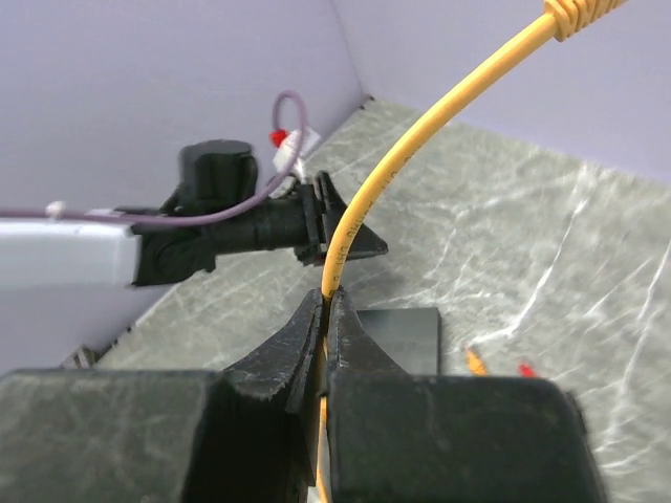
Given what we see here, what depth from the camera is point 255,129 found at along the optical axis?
73.3 centimetres

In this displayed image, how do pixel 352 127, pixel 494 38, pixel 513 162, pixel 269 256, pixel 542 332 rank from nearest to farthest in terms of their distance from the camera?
pixel 542 332
pixel 494 38
pixel 513 162
pixel 269 256
pixel 352 127

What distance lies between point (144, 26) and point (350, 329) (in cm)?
62.3

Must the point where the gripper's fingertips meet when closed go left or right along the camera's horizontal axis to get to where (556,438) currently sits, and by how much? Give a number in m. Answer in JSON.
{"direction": "right", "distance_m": 0.021}

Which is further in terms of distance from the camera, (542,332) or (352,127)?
(352,127)

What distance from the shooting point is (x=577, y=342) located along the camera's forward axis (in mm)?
427

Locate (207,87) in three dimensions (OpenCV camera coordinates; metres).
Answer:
(-0.215, -0.256, 0.649)

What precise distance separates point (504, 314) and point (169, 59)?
0.577 metres

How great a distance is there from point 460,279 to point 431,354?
0.114 meters

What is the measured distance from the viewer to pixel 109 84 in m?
0.563

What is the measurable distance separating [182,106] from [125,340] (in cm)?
39.2

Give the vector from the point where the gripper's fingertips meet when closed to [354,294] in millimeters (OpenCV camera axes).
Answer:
(21, 44, 414)

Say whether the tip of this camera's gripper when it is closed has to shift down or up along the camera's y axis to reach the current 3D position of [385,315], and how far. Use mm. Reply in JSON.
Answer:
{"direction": "down", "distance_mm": 62}

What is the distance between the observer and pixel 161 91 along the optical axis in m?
0.609

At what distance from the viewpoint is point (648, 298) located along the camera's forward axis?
1.397 ft

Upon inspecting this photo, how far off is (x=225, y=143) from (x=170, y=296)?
1.267 ft

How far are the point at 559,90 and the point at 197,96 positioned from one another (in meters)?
0.518

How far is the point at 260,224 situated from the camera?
1.444 ft

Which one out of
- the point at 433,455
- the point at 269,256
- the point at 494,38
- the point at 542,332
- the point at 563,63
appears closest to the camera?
the point at 433,455

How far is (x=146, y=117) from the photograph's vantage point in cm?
61.2

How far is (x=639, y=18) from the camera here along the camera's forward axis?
0.387 meters

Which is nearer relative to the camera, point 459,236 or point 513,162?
point 459,236

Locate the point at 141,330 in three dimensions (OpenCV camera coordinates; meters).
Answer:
(-0.335, 0.135, 0.679)

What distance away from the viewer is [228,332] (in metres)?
0.606

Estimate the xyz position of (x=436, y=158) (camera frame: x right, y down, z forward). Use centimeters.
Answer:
(14.8, -14.3, 65.3)

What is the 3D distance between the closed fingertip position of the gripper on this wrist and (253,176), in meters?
0.294
